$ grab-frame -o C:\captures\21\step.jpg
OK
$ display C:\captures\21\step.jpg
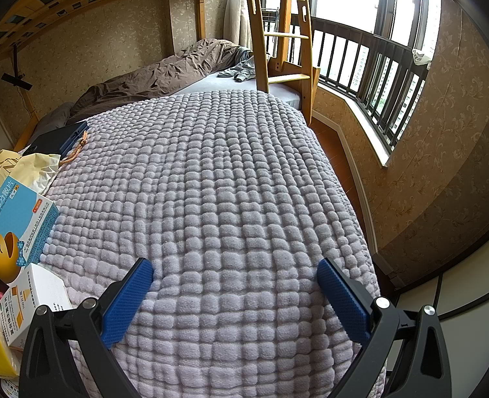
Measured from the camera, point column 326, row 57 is 5.2 ft away.
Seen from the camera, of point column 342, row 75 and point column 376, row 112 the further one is point column 342, row 75.
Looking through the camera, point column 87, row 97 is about 3.9 ft away.
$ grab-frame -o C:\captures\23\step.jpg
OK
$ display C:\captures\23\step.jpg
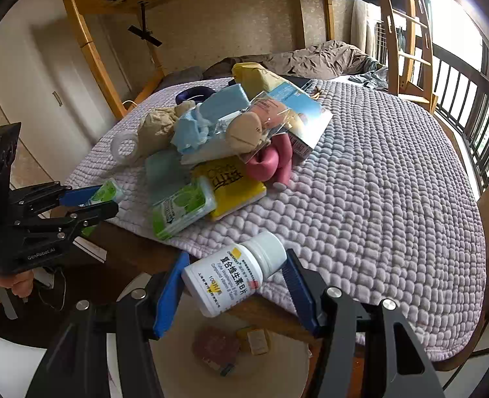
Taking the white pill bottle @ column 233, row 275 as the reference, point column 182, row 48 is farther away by 5.7 ft.
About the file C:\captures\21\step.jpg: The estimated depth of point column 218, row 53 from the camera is 5.3 ft.
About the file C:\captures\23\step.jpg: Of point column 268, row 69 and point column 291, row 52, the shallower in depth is point column 268, row 69.
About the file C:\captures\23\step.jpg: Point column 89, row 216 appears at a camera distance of 0.5 ft.
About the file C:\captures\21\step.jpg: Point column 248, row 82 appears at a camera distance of 4.8 ft.
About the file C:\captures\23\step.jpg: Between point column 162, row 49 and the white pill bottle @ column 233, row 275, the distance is 8.7 ft.
